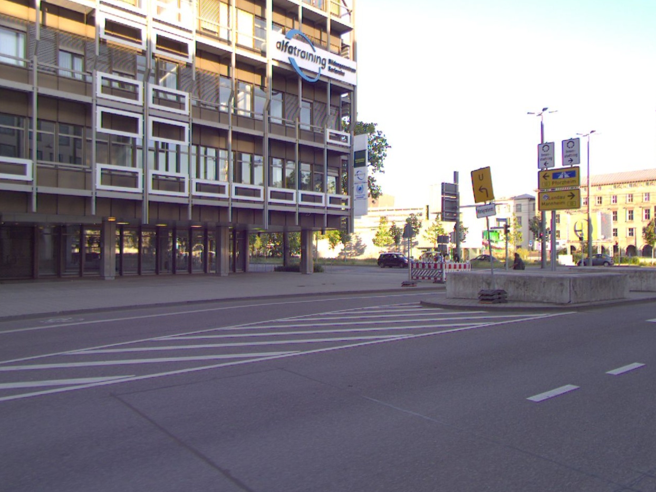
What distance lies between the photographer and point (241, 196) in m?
29.6

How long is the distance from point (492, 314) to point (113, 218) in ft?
71.2

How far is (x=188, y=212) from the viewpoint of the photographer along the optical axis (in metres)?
25.9

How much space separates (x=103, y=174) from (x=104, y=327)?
52.8 feet

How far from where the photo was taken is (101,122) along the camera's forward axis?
23617 millimetres

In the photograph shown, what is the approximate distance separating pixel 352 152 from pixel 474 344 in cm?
2756

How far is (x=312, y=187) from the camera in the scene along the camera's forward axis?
32509mm

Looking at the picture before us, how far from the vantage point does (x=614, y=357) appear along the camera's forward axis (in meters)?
7.45

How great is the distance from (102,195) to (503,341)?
67.7 ft

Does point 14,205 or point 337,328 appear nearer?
point 337,328

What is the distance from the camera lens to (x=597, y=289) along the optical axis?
50.4 feet

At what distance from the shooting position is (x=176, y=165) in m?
26.5

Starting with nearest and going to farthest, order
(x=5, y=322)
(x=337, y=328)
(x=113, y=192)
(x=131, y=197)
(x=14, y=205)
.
(x=337, y=328) < (x=5, y=322) < (x=14, y=205) < (x=113, y=192) < (x=131, y=197)

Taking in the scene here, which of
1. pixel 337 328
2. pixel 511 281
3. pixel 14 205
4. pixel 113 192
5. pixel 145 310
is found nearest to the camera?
pixel 337 328

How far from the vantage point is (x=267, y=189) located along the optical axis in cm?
2979

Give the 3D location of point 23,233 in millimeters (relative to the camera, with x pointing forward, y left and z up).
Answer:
(30280, 18682, 739)

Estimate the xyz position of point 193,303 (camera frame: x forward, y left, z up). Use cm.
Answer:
(1468, 388, -159)

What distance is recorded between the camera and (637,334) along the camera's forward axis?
31.3ft

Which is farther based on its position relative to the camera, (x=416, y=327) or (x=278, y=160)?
(x=278, y=160)

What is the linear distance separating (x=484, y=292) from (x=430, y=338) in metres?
6.49

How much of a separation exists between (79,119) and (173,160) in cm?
904

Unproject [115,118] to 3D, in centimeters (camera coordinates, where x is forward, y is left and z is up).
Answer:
(2408, 1024, 591)

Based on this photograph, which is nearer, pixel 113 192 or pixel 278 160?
pixel 113 192
